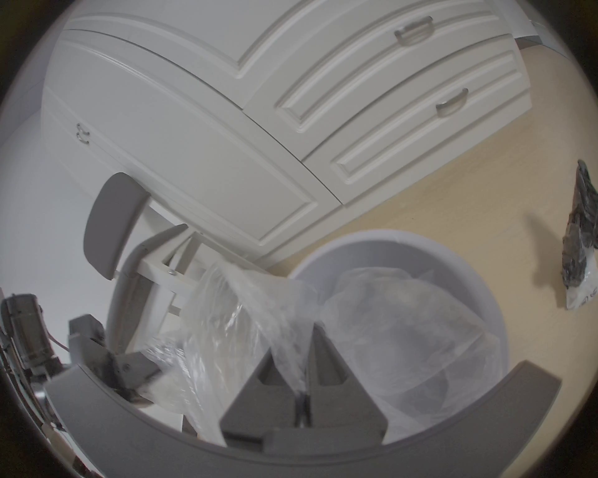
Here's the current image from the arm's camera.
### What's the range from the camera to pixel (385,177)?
about 38.5 cm

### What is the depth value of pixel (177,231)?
about 37.0 cm

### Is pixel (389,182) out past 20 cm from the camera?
yes

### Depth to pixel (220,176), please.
about 41.6 cm

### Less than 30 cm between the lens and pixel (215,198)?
no

